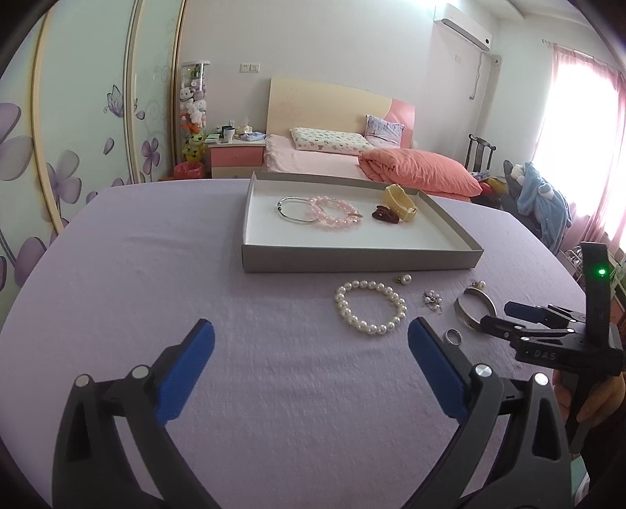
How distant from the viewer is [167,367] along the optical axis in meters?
0.068

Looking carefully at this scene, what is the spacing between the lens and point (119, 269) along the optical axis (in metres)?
0.210

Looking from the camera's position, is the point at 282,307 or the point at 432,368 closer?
the point at 432,368

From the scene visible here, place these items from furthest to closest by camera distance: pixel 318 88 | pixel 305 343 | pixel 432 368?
pixel 318 88, pixel 305 343, pixel 432 368

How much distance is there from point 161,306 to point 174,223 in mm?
146

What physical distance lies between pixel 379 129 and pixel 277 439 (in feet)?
7.766

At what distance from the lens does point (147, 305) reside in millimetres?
185

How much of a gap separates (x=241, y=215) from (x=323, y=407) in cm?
26.6

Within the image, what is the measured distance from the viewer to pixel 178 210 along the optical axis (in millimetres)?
318

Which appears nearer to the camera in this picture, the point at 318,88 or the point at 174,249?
the point at 174,249

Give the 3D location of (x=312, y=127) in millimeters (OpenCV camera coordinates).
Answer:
(6, -1173, 1977)

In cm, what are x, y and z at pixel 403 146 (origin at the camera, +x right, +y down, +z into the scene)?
(96.1, -114.3, 220.1)

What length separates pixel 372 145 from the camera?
183.4cm

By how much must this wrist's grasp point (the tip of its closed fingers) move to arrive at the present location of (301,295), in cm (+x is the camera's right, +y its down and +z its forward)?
(-1.0, 0.3, 9.7)

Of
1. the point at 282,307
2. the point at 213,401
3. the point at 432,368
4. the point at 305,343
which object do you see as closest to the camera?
the point at 432,368

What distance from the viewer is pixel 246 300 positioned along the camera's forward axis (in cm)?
21.2

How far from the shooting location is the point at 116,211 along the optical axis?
0.297 m

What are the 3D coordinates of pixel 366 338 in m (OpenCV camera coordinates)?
(0.047, 0.072, 0.198)

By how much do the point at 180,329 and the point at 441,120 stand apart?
307.1 centimetres

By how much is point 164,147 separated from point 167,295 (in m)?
2.007

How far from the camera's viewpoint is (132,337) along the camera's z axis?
0.510 feet

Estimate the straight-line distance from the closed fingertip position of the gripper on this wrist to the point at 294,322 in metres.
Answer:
0.076

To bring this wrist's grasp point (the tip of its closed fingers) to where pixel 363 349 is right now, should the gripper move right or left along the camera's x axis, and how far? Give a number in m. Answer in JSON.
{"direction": "right", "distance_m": 0.043}

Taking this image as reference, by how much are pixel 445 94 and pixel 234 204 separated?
9.607 feet

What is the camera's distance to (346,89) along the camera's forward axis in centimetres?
181.4

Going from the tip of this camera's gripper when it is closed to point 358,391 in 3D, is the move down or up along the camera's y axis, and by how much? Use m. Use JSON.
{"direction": "down", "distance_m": 0.067}

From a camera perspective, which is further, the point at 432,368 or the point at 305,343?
the point at 305,343
